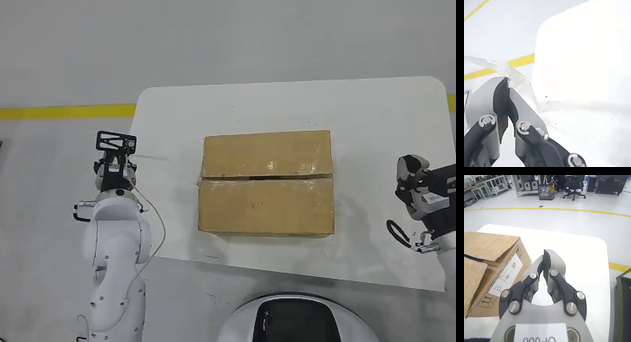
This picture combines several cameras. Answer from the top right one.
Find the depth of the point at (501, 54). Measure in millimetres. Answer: Depth: 1593 mm.
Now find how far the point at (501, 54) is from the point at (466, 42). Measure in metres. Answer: The distance is about 1.058 m.
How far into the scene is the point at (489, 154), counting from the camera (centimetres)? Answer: Close to 8.9 cm.
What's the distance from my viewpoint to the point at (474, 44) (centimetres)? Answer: Close to 200.5 cm.
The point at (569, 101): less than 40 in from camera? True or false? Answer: True.
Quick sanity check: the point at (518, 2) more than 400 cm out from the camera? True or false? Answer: False.
